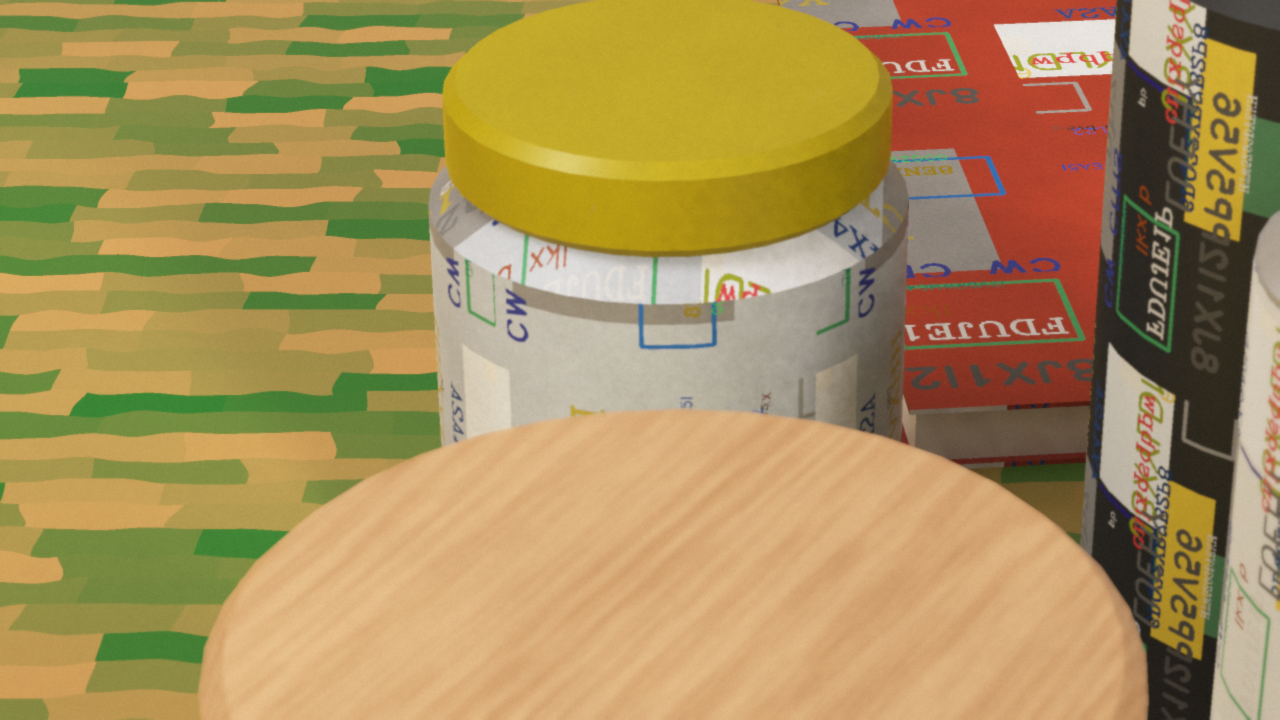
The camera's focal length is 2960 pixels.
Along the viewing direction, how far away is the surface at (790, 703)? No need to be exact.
232 millimeters.

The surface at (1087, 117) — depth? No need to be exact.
642 millimeters.

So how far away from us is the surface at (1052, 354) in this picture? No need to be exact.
548 millimeters.

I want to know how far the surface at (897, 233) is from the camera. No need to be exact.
443 millimeters.

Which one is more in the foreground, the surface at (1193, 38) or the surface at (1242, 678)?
The surface at (1242, 678).

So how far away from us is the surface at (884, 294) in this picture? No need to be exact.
443 millimeters.

